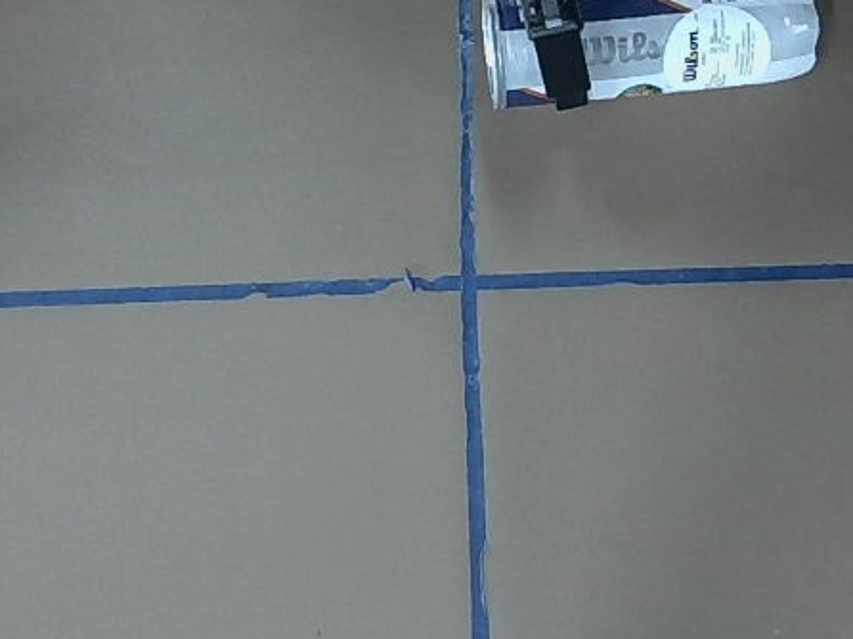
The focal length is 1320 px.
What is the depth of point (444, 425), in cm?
79.6
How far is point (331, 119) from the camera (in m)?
0.877
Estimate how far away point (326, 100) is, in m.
0.880
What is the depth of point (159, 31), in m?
0.893
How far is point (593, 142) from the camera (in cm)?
87.6
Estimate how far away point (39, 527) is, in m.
0.763
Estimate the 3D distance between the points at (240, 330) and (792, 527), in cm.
35.5
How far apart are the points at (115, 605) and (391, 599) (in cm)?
15.5
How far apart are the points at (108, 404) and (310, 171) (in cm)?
18.8
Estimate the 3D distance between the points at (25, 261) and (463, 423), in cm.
29.3
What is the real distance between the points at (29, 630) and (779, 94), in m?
0.562
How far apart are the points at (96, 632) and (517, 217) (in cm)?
34.3
